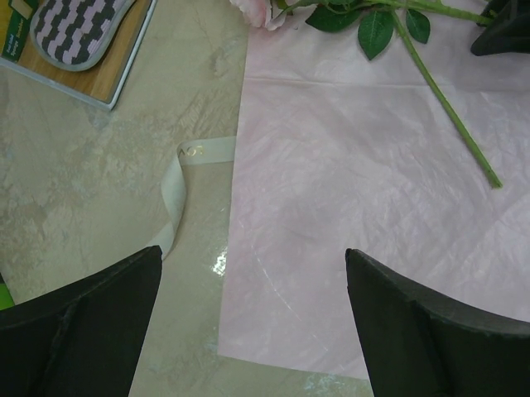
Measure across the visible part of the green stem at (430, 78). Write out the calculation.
True size ≈ 18.1 cm
Edges: (393, 19), (498, 187)
Size in pixels = √((498 − 393)² + (187 − 19)²) = 198 px
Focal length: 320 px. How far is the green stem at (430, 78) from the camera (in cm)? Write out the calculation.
Depth = focal length × true size / size in pixels = 320 × 18.1 / 198 = 29.3 cm
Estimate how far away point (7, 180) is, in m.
0.367
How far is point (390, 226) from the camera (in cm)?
29.9
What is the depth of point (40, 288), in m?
0.360
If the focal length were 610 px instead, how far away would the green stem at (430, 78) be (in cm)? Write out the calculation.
Depth = focal length × true size / size in pixels = 610 × 18.1 / 198 = 55.8 cm
